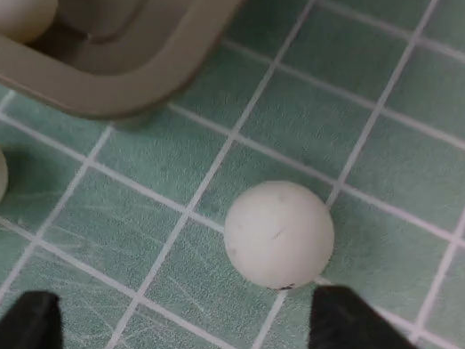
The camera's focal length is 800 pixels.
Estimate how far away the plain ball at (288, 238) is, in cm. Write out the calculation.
True size ~ 3.6 cm
Edges: (225, 217), (330, 252)
Size in pixels = sqrt((330 - 225)**2 + (252 - 217)**2) = 111 px
Distance from the camera = focal length * true size / size in pixels = 800 * 3.6 / 111 = 25.9 cm
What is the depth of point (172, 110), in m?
0.316
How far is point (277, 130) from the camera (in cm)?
30.8
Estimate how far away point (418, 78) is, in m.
0.311
